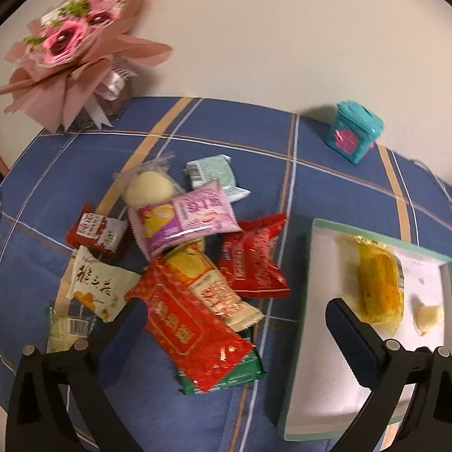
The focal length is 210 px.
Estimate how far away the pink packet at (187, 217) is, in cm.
21.0
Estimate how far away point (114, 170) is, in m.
0.272
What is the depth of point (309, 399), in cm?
16.1
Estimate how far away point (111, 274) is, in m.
0.191
